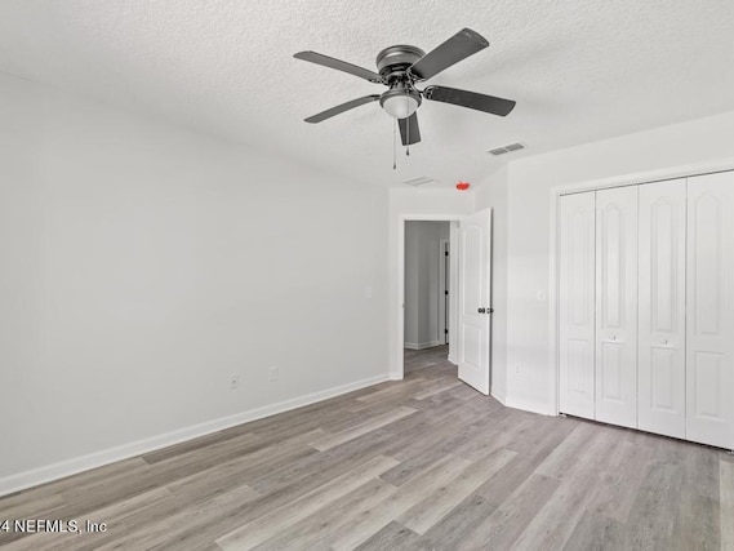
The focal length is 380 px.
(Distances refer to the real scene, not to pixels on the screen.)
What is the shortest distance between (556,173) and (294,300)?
2.91 m

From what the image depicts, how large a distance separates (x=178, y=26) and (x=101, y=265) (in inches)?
68.8

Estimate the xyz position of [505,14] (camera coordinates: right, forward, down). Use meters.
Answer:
(0.66, 1.78, -1.24)

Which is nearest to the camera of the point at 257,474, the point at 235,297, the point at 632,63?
the point at 632,63

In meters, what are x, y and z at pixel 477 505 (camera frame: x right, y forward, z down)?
(0.66, 2.22, 1.36)

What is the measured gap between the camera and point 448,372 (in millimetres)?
5325

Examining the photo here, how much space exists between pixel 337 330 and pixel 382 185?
76.9 inches

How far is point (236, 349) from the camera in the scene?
3.49 metres

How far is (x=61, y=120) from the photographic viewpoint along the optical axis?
258cm

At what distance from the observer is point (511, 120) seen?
295 centimetres

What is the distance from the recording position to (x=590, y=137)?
3269mm

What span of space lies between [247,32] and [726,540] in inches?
140

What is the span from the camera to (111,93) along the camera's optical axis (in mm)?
2605

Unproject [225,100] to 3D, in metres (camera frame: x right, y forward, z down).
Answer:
(-0.99, 2.65, -1.23)

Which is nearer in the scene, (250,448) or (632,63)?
(632,63)

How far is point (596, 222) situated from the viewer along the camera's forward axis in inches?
137

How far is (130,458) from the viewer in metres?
2.81

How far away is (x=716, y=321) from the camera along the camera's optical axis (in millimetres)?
2897

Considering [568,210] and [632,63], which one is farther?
[568,210]

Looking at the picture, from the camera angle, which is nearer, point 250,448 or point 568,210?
point 250,448

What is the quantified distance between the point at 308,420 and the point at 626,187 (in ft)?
11.8

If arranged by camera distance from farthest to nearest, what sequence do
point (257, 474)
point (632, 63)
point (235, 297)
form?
point (235, 297) > point (257, 474) > point (632, 63)

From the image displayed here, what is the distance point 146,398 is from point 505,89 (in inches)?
136
